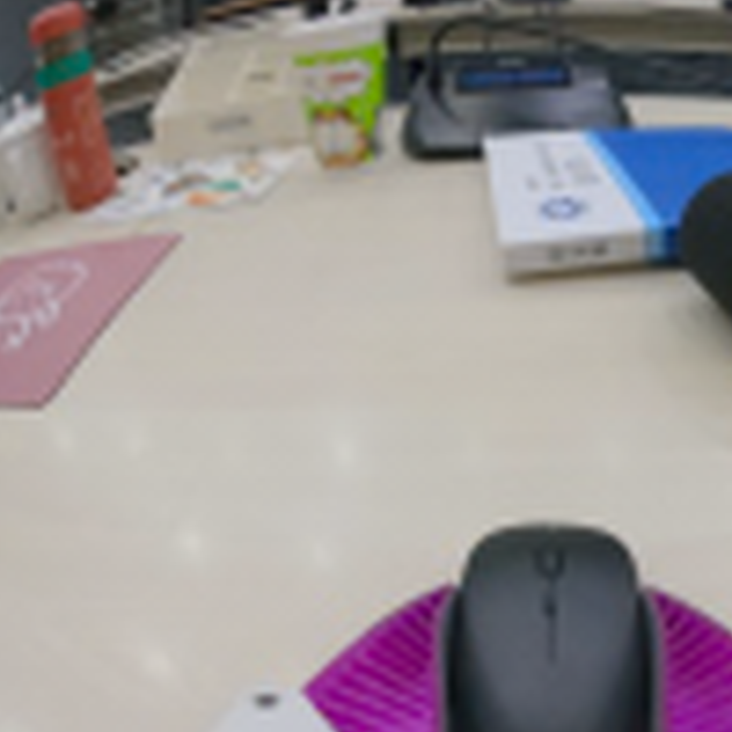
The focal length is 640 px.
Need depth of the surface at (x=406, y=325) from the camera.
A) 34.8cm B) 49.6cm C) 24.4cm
A)

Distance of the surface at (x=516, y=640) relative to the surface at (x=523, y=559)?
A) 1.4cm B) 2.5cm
B)

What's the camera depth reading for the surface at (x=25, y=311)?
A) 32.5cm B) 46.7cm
B)

